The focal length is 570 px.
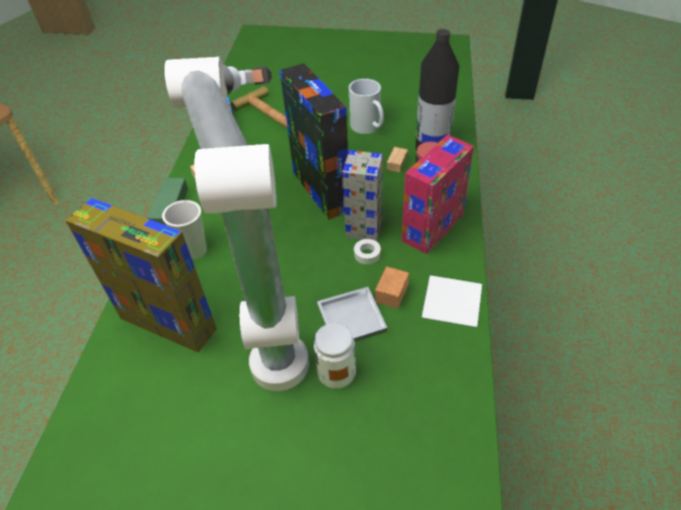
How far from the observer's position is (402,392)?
1.00 m

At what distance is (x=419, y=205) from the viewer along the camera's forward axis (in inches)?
44.47

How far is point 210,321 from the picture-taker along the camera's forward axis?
1075mm

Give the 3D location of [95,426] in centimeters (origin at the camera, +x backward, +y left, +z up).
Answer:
(-98.8, 40.6, -28.6)

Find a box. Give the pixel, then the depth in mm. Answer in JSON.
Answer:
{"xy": [145, 272], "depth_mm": 936}

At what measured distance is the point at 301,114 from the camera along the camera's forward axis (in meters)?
1.18

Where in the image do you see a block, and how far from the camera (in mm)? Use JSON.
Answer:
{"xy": [167, 196], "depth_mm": 1314}

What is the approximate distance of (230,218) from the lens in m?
0.73

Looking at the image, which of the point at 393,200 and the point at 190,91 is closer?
the point at 190,91

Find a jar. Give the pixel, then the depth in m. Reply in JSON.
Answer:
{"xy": [334, 355], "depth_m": 0.930}

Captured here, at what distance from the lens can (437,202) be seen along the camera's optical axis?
1124mm

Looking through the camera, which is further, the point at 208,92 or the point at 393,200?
the point at 393,200

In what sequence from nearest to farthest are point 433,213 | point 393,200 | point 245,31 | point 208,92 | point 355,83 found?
point 208,92
point 433,213
point 393,200
point 355,83
point 245,31

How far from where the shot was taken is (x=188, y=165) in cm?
144.3

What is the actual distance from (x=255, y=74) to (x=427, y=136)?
0.47 meters

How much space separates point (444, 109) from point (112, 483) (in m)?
1.00

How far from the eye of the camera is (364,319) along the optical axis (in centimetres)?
110.3

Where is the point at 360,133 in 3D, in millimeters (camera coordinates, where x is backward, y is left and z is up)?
(-1508, -53, 322)

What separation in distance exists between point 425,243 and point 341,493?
0.53 meters

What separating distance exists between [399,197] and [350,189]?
22.3 cm
